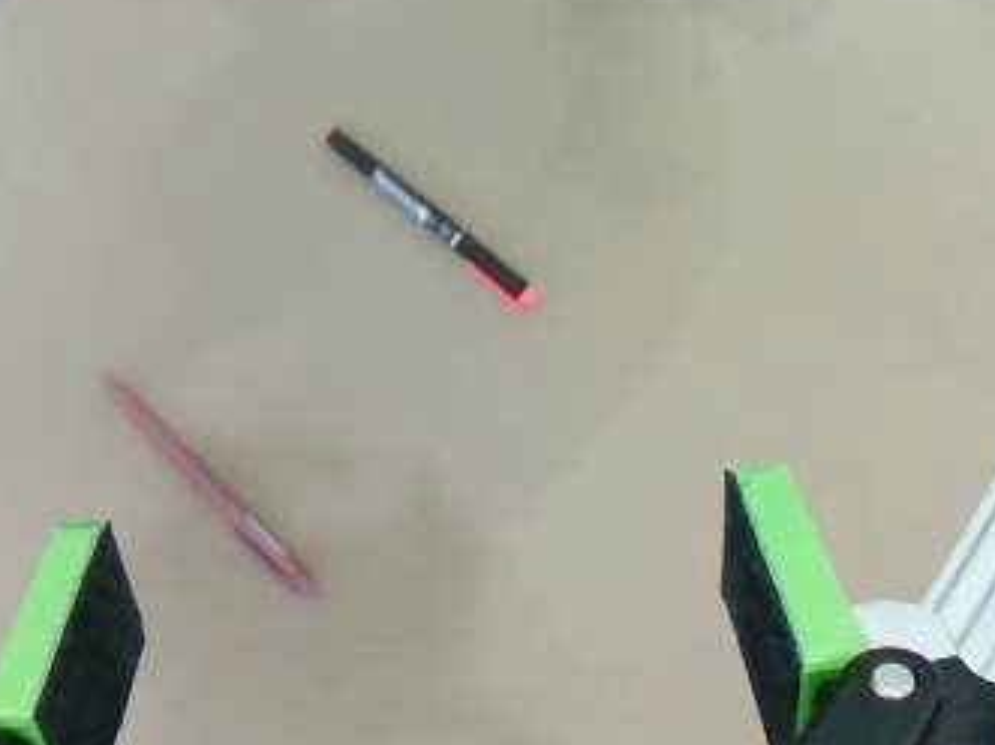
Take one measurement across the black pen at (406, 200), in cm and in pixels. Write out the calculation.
Physical size: about 13.5 cm
Opposite edges: (326, 135), (534, 304)
Size in the image = sqrt((534 - 326)^2 + (304 - 135)^2) = 268 px
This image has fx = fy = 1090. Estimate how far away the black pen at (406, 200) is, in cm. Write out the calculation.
Depth = focal length * physical size / size in the image = 1090 * 13.5 / 268 = 54.9 cm
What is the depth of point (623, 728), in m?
0.49
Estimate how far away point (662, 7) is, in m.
0.59
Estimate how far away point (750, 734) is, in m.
0.49
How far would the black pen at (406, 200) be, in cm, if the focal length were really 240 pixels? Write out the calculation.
Depth = focal length * physical size / size in the image = 240 * 13.5 / 268 = 12.1 cm
